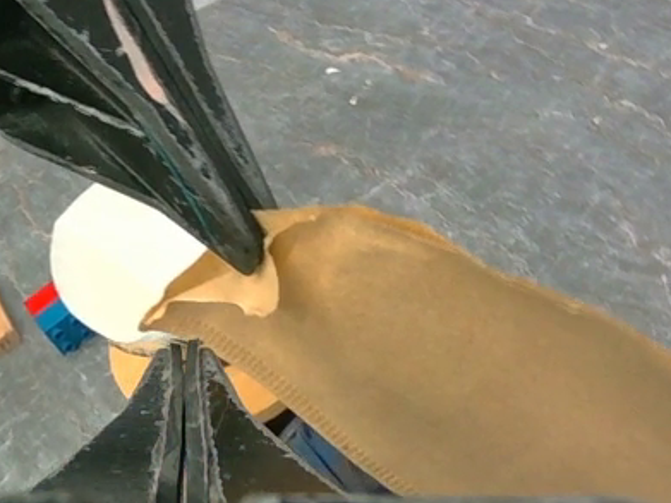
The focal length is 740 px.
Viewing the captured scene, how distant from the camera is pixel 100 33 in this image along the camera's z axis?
134 mm

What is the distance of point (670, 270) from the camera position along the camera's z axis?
0.474 meters

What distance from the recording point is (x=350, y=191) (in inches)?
22.00

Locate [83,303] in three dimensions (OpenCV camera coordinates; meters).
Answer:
(-0.110, 0.022, 0.311)

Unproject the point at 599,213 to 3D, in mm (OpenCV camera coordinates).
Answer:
(162, -23, 507)

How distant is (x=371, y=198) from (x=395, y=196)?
17 mm

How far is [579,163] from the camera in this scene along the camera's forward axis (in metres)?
0.536

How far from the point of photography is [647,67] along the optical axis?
22.84 inches

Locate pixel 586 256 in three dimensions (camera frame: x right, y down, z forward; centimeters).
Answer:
(14.9, 0.4, 49.0)

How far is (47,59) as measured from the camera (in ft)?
0.514

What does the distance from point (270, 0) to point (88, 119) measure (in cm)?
60.4

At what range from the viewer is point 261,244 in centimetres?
15.2

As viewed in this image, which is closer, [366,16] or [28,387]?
[28,387]

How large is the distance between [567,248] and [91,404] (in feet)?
1.057

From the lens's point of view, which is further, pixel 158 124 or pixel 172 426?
pixel 158 124

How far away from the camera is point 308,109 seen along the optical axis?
0.624 meters

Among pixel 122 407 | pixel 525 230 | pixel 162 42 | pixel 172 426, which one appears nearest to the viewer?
pixel 172 426

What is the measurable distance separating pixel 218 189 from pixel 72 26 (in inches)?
1.63

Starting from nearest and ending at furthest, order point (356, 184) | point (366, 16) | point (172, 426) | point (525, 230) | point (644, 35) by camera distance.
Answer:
point (172, 426) < point (525, 230) < point (356, 184) < point (644, 35) < point (366, 16)

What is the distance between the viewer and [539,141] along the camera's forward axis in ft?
1.822

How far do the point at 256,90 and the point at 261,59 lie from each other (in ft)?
0.140

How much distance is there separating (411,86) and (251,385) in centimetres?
34.2

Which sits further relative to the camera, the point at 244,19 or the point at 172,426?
the point at 244,19
